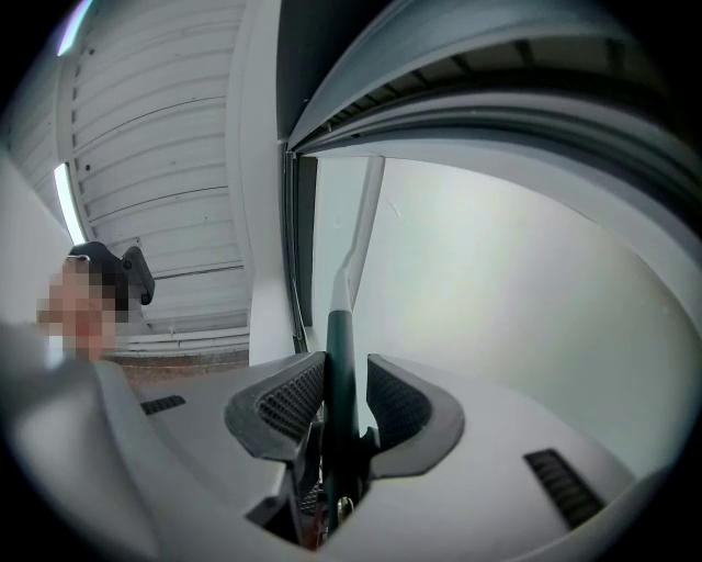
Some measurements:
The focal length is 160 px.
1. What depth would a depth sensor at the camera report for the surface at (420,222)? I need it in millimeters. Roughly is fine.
Maybe 158 mm.
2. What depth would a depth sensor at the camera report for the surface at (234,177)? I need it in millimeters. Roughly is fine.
Maybe 904 mm.
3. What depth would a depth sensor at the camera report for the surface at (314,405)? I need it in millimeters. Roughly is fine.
Maybe 81 mm.
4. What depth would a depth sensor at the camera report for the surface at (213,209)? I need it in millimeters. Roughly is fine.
Maybe 1100 mm.
